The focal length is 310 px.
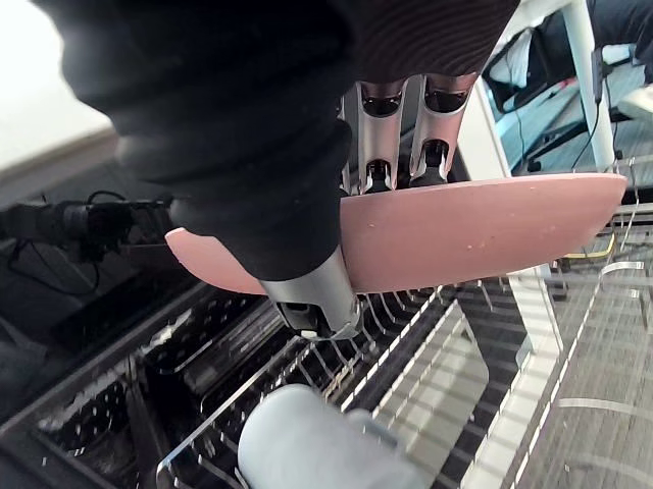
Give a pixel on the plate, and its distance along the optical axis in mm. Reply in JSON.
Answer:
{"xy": [458, 229], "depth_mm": 95}

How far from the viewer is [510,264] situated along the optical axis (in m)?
0.10

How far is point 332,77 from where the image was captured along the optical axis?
0.06 metres

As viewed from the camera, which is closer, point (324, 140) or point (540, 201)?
point (324, 140)

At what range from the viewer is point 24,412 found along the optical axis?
0.633ft

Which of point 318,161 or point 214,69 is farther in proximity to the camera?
point 318,161

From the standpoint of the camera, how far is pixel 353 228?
96 mm

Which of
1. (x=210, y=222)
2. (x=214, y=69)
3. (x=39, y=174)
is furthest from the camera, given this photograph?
(x=39, y=174)

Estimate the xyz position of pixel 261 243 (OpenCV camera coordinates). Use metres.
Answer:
(-0.013, -0.003, 0.068)

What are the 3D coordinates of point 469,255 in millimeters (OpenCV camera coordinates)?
(48, -1, 99)

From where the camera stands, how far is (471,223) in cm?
9.4

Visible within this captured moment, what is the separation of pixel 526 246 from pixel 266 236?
8.4 centimetres

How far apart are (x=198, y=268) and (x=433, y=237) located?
91 mm

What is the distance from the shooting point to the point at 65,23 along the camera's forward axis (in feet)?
0.13

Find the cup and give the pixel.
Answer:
[315,443]

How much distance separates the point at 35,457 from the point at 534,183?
30.4 centimetres

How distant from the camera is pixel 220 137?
4.7 cm

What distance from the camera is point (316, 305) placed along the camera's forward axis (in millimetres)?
91
